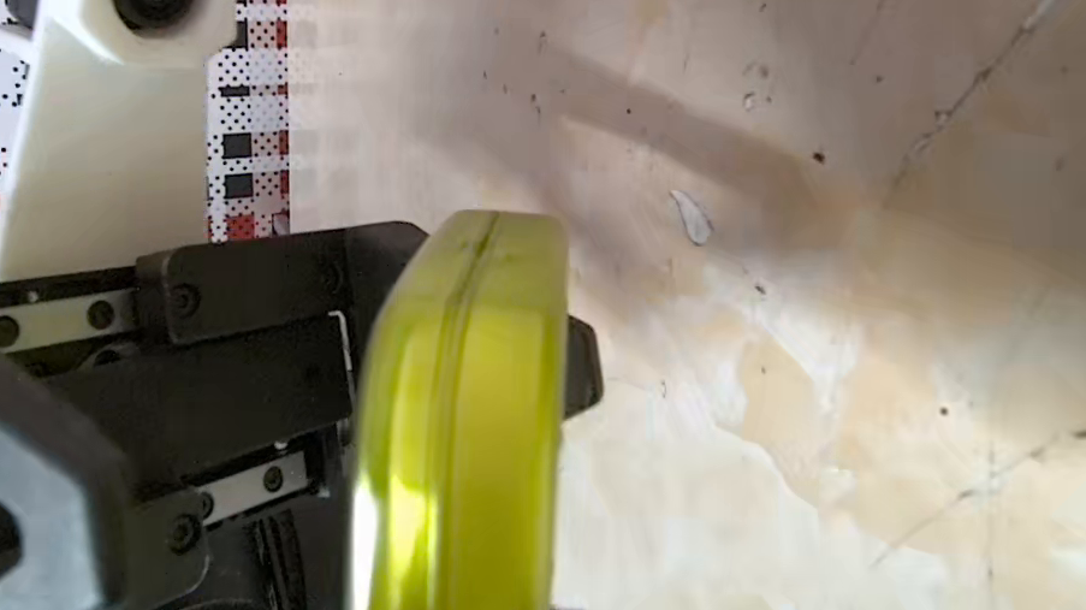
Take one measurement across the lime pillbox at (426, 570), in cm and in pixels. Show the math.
Real span ≈ 2.1 cm
Opposite edges: (347, 563), (553, 582)
Span in pixels = √((553 - 347)² + (582 - 563)²) = 207 px
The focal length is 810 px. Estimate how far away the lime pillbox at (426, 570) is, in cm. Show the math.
Distance from the camera = focal length · real span / span in pixels = 810 · 2.1 / 207 = 8.2 cm
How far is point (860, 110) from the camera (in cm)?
15.9
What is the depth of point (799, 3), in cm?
16.9
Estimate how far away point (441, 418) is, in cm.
7.8
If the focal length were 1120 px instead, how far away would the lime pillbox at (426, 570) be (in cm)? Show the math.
Distance from the camera = focal length · real span / span in pixels = 1120 · 2.1 / 207 = 11.4 cm
